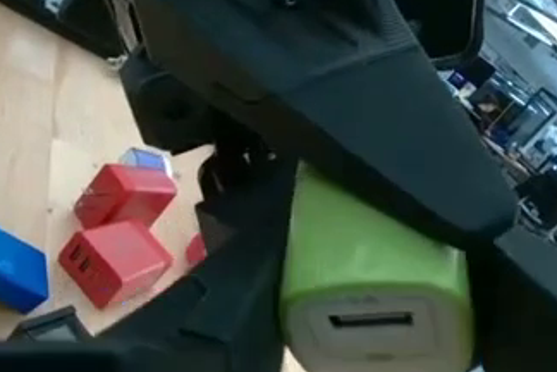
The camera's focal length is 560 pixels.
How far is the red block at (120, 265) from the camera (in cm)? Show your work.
Real size: about 5.2 cm
Endpoints: (89, 229), (141, 290)
Size in pixels = sqrt((141 - 89)^2 + (290 - 229)^2) = 80 px
Depth = focal length * real size / size in pixels = 560 * 5.2 / 80 = 36.4 cm
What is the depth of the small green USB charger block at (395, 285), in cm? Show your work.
Real size: about 2.7 cm
Endpoints: (283, 269), (469, 296)
Size in pixels = sqrt((469 - 283)^2 + (296 - 269)^2) = 188 px
Depth = focal length * real size / size in pixels = 560 * 2.7 / 188 = 8.0 cm
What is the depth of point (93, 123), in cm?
53.5
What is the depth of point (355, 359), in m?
0.085
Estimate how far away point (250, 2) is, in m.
0.110
